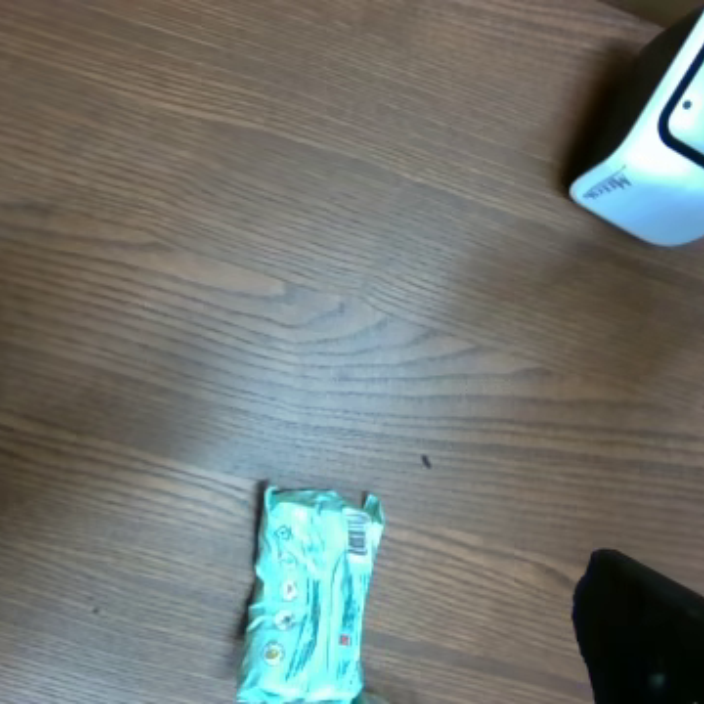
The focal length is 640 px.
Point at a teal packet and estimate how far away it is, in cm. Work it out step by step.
Location: (317, 530)
Endpoints: (254, 591), (365, 605)
Size in the image = √((365 - 254)² + (605 - 591)²) = 112 px
Actual size ≈ 6.5 cm
Depth = focal length × actual size / size in the image = 640 × 6.5 / 112 = 37.1 cm
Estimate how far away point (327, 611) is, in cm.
36.5
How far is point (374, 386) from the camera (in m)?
0.40
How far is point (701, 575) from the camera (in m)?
0.44
